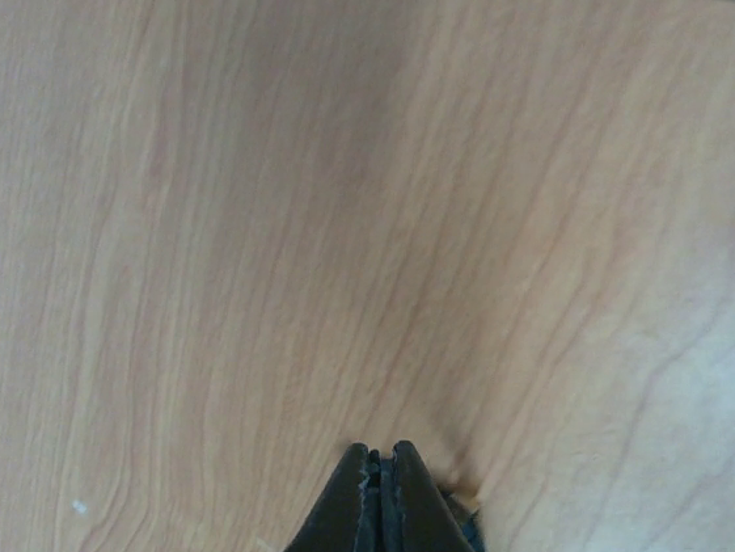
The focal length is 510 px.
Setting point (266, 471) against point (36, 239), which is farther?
point (36, 239)

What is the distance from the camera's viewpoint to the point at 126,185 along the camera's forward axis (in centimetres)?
19.2

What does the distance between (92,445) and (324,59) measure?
0.177 metres

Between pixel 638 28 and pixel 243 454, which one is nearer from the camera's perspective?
pixel 638 28

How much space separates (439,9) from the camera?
148mm

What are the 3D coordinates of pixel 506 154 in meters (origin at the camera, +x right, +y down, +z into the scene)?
(0.039, -0.035, 0.145)

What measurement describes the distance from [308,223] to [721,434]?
0.133 meters

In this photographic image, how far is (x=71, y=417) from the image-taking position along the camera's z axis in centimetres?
21.3

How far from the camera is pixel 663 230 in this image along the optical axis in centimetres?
13.4

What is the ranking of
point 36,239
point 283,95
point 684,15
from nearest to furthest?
point 684,15
point 283,95
point 36,239

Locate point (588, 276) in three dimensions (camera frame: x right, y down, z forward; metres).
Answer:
(0.061, 0.000, 0.141)

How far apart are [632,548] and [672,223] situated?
9.3cm

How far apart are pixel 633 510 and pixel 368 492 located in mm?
109

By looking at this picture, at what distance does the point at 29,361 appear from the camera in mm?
218

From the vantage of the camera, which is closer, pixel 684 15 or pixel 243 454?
pixel 684 15

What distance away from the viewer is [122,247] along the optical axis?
7.69 inches

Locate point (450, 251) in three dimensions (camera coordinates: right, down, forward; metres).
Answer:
(0.025, -0.007, 0.153)

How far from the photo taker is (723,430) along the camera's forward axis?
133mm

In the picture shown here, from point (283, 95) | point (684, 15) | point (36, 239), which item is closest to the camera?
point (684, 15)

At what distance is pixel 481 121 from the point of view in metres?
0.147

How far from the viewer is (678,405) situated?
0.136m

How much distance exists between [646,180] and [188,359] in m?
0.161

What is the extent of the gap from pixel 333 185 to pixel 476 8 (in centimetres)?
6.5
